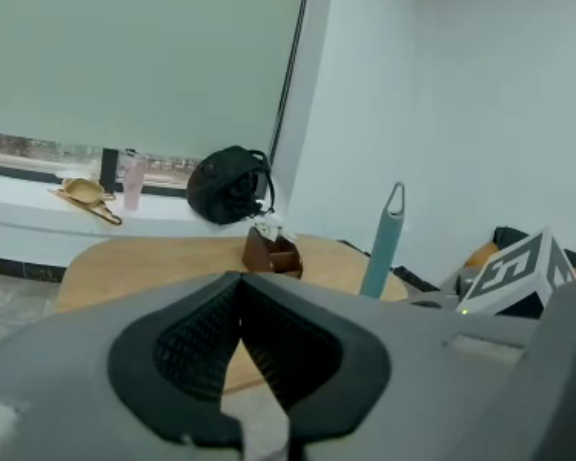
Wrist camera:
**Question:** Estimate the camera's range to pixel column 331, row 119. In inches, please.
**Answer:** Around 46.8 inches.

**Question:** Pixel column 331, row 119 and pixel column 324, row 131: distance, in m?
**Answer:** Just about 0.079 metres.

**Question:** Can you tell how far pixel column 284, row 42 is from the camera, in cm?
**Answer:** Depth: 104.6 centimetres.

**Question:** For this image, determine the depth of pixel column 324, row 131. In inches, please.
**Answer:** Estimated at 47.2 inches.

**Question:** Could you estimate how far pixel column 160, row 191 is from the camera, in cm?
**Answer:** I'd say 112.0 centimetres.

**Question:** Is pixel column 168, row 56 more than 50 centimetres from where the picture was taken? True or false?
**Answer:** True.

